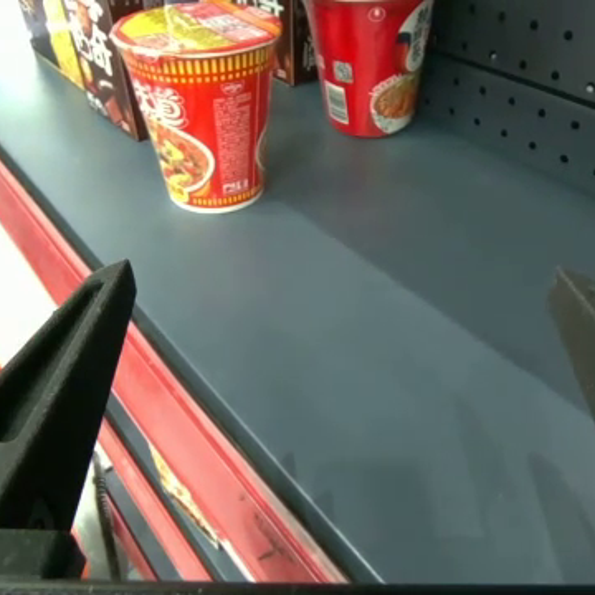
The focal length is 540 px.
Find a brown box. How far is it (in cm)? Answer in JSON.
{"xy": [86, 32], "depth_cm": 42.2}
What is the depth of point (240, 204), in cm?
34.1
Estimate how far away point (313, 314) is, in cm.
27.5
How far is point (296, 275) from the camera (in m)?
0.293
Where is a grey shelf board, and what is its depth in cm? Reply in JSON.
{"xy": [344, 319], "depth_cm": 27.2}
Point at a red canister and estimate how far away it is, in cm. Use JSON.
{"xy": [369, 33], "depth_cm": 36.8}
